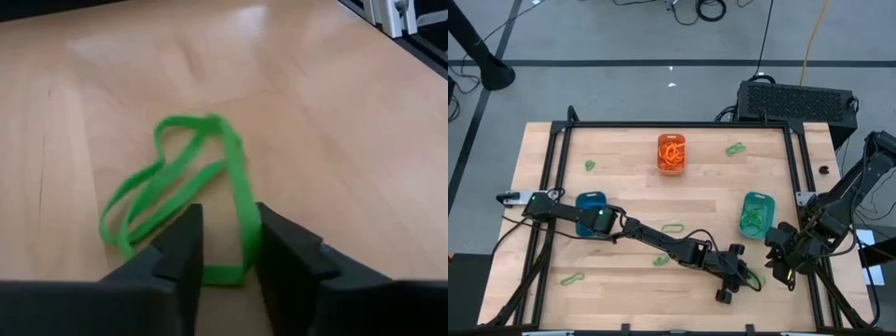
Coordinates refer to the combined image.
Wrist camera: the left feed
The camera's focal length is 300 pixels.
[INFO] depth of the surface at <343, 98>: 5 inches
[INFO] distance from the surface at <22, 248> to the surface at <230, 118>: 3 inches
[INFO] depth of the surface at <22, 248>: 4 inches
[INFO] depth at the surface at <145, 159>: 4 inches
